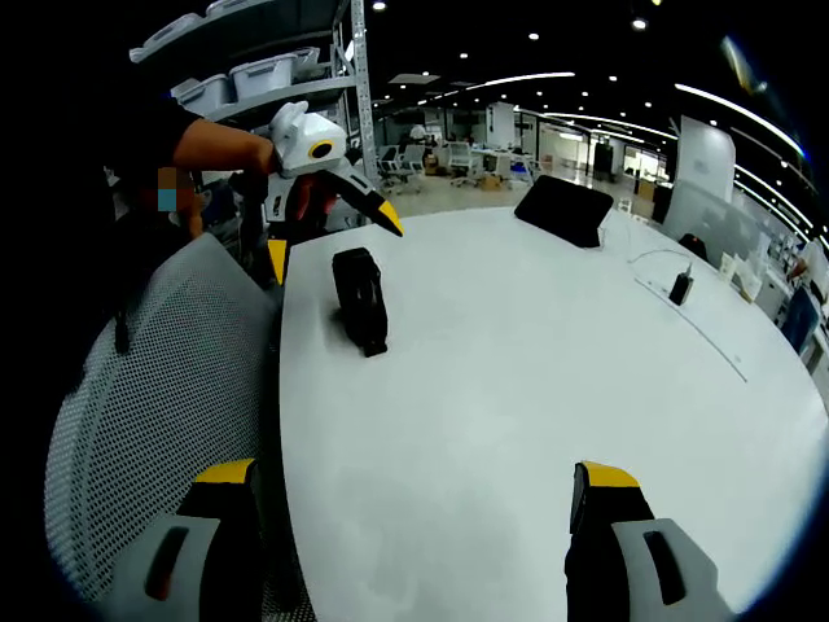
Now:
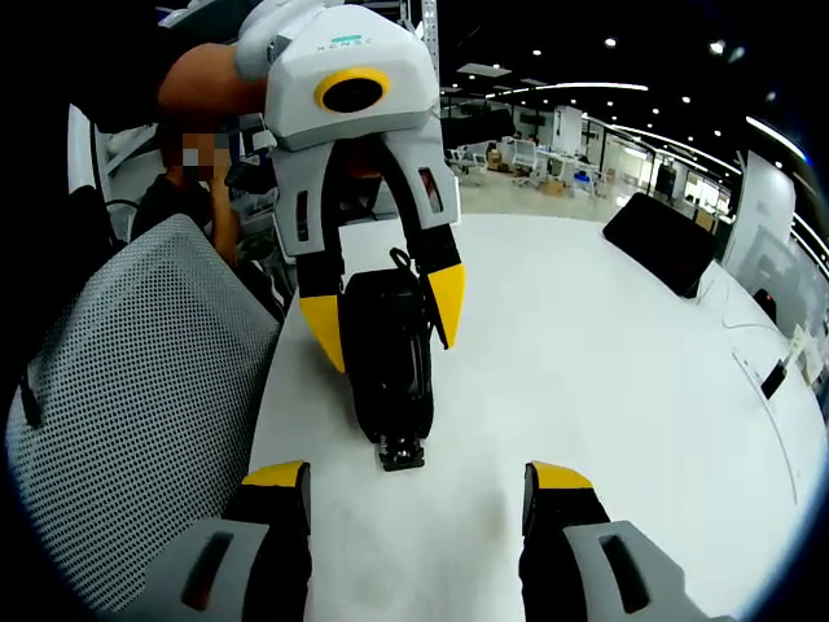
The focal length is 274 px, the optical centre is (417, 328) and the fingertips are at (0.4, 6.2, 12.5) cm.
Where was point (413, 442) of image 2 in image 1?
[379, 343]
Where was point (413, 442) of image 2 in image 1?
[379, 343]
